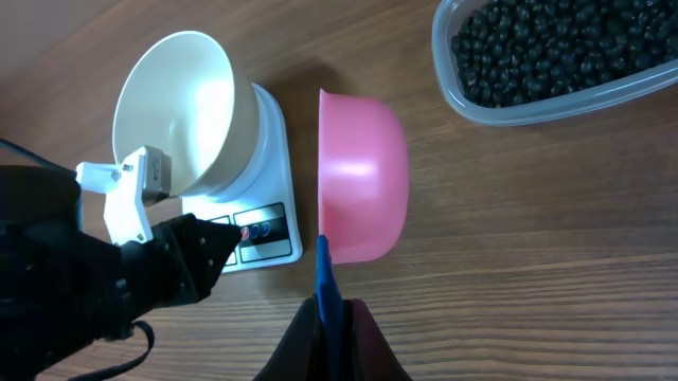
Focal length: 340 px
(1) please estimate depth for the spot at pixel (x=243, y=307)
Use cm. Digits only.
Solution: 38.8
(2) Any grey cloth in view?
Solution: no
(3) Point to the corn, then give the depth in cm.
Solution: not visible
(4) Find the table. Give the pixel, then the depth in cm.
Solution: (x=478, y=264), 28.9 centimeters
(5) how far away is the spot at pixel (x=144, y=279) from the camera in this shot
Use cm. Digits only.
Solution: 24.6
